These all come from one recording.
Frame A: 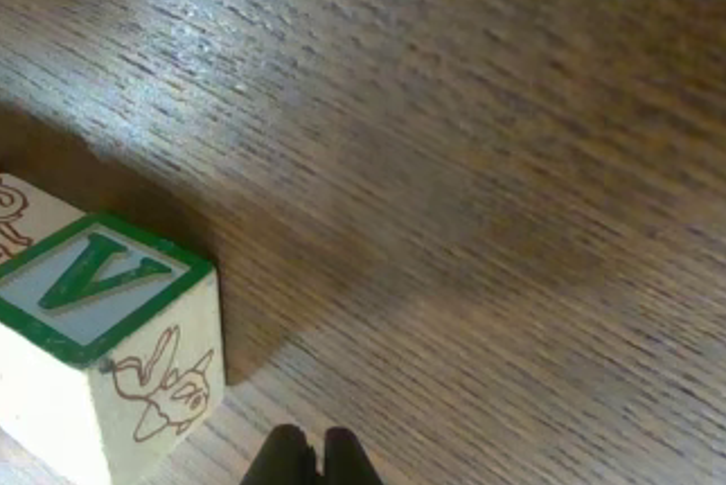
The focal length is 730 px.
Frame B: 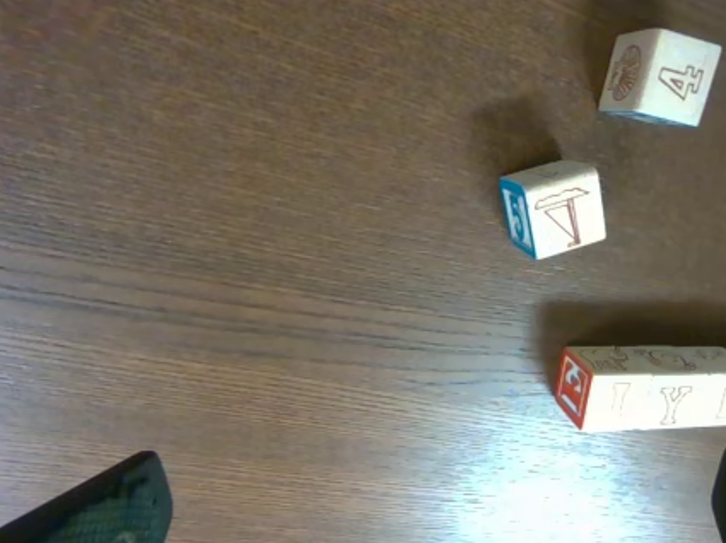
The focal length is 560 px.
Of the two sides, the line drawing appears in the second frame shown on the right.
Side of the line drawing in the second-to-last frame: left.
